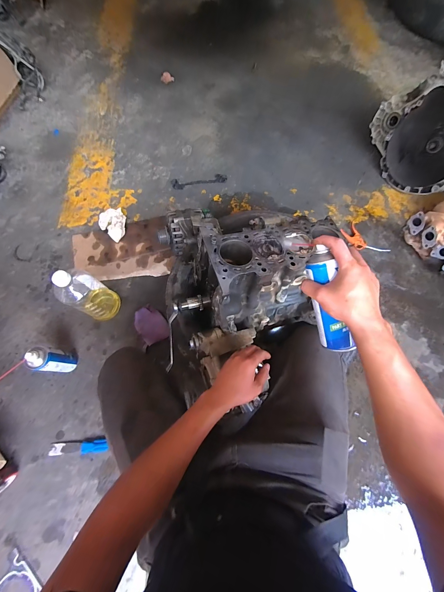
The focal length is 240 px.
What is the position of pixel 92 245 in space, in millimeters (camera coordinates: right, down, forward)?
(-521, -203, 973)

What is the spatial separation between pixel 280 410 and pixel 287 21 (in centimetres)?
224.5

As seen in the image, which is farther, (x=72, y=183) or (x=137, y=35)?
(x=137, y=35)

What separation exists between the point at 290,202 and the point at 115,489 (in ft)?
3.609

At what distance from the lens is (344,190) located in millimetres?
1108

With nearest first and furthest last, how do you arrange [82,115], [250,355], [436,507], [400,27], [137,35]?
[436,507] → [250,355] → [82,115] → [137,35] → [400,27]

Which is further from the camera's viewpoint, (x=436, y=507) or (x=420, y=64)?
(x=420, y=64)

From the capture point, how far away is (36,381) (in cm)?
81.4

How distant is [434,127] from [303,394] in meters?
1.228

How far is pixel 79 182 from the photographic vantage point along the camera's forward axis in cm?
107.4

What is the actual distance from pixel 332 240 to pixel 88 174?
3.775ft

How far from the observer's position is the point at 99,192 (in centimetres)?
106.3

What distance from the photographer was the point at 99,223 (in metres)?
1.000

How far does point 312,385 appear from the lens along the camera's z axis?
0.532 meters

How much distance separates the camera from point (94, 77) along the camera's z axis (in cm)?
132.1

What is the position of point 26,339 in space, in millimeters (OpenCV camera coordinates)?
(-681, 151, 843)

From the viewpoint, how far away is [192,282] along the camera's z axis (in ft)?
2.584

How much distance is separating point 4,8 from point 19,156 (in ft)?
3.487

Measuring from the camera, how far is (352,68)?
1411mm

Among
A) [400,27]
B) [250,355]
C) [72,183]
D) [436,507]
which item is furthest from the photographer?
[400,27]

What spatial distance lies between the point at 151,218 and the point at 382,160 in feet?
3.544

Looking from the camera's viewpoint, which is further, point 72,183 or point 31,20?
point 31,20

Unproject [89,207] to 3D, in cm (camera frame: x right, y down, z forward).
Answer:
(-56.4, -37.5, 103.1)
